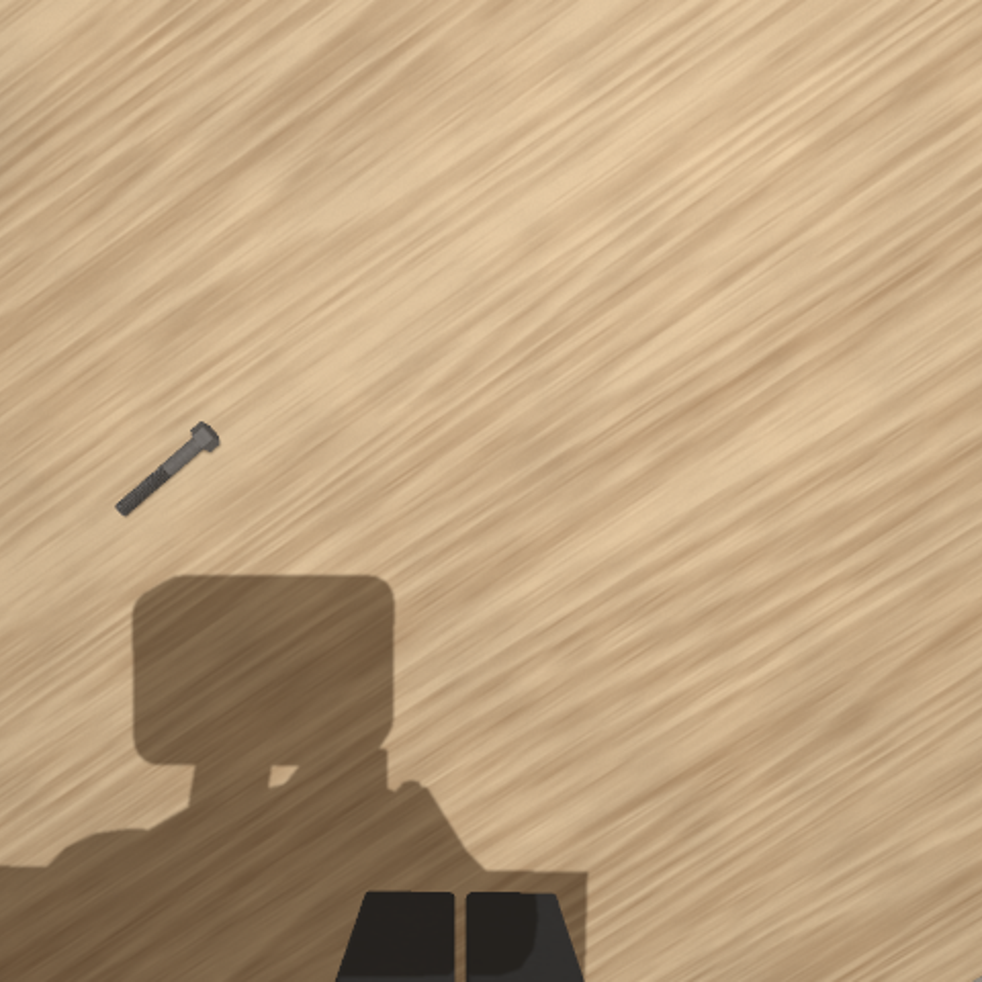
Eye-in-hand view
1. Tell me how the hand must move, in its own frame, to be at the bolt.
10.6 centimetres left, 3.6 centimetres up and 26.6 centimetres forward
2. The spot at pixel [694, 786]: left or right of the hand?
right
3. How far does the hand have to reach forward to get level with the spot at pixel [156, 710]?
28.0 centimetres
4. Tell me how much farther the gripper must advance to line up with the spot at pixel [694, 786].
28.1 centimetres
5. In the left-right direction, how far is the spot at pixel [156, 710] from the fingers?
11.7 centimetres left
